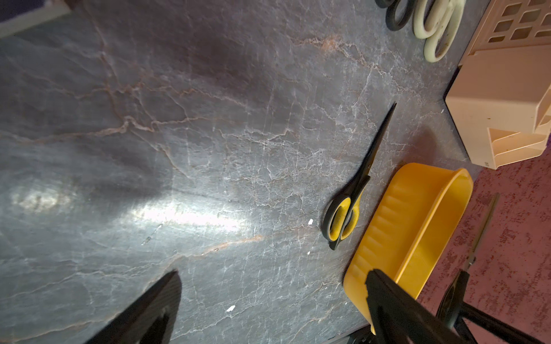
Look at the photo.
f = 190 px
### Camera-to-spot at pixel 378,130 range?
about 23.2 centimeters

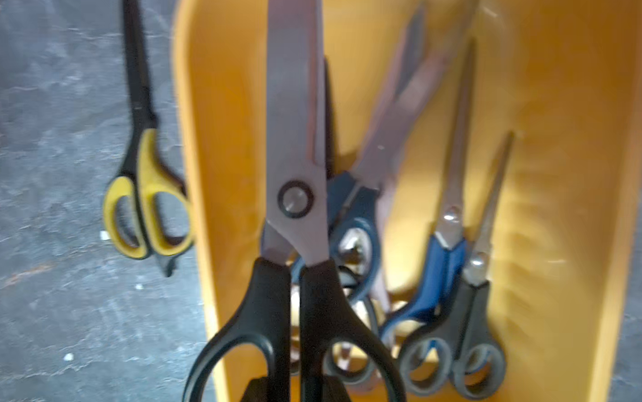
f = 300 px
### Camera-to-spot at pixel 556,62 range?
about 14.6 centimeters

